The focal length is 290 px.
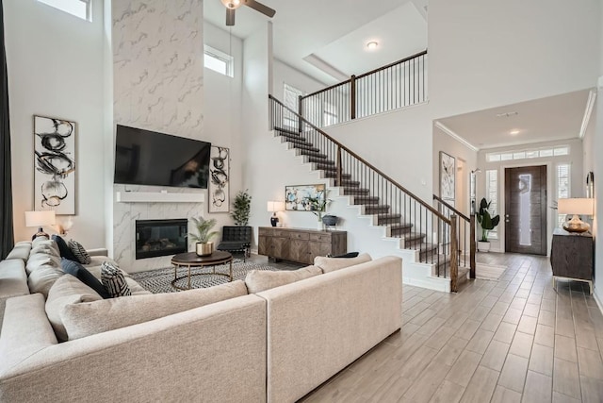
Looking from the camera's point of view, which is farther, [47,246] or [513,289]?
[513,289]

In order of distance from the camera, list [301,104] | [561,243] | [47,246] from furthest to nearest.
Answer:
1. [301,104]
2. [561,243]
3. [47,246]

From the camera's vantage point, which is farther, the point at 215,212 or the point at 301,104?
the point at 301,104

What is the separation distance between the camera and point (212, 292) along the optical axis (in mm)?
1686

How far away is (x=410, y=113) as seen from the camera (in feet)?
19.1

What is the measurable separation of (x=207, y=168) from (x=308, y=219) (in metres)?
2.54

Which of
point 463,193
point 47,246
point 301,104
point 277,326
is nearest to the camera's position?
point 277,326

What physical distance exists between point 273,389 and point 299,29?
7.73 metres

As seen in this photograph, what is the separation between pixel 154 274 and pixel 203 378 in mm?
4433

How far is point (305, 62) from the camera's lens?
347 inches

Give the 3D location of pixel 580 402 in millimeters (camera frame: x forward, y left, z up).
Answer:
(1885, -1805, -1297)

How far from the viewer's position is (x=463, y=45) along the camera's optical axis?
199 inches

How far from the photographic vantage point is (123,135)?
5141 millimetres

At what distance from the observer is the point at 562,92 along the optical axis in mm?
4164

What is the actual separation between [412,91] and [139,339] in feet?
29.6

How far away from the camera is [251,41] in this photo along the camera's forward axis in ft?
25.4

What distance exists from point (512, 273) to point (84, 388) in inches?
248

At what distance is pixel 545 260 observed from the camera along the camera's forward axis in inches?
257

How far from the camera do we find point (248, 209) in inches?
302

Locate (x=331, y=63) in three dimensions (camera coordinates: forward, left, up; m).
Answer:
(9.14, -0.93, 4.31)

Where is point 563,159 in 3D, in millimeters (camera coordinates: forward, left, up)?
(6691, -6019, 973)

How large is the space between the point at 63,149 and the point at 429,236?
6.71 meters

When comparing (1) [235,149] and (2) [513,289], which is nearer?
(2) [513,289]
